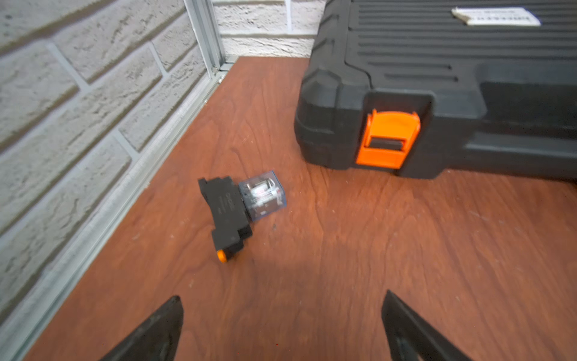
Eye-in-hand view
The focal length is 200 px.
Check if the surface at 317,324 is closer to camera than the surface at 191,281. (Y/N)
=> Y
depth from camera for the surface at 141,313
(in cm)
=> 14.8
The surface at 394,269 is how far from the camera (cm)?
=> 15.1
